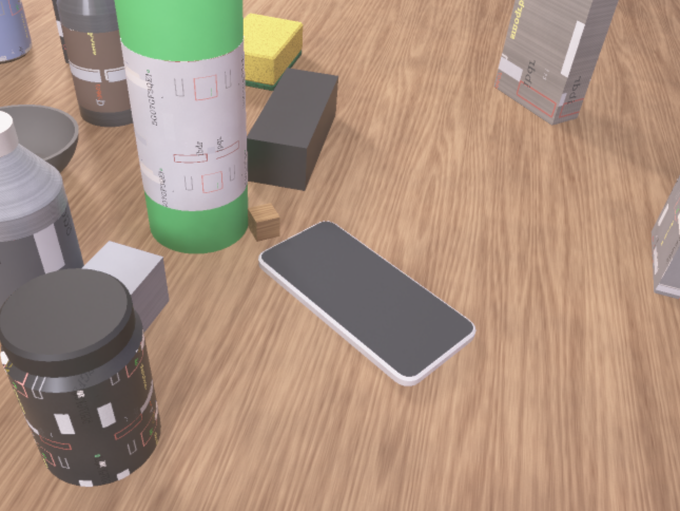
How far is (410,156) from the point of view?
23.99 inches

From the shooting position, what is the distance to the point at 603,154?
0.638 metres

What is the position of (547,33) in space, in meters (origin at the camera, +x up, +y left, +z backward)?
(0.217, -0.203, -0.645)

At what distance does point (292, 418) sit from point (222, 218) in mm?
163

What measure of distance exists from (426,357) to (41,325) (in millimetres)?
229

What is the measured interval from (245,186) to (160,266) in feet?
0.313

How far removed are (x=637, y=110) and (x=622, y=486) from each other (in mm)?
481

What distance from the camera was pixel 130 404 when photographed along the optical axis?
1.030 ft

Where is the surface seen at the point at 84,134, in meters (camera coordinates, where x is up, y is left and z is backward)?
(0.110, 0.232, -0.597)

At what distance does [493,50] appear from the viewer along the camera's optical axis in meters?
0.807

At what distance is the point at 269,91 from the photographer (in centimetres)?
68.5

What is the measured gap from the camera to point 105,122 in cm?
60.7

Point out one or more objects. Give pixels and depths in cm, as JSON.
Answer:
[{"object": "block", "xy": [292, 129], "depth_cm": 54.9}, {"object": "bottle", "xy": [94, 41], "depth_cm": 55.6}, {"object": "phone", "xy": [368, 302], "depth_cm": 44.9}, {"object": "sponge", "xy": [270, 49], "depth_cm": 67.5}]

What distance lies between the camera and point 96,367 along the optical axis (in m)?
0.287

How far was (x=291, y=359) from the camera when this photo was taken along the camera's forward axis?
41.7cm
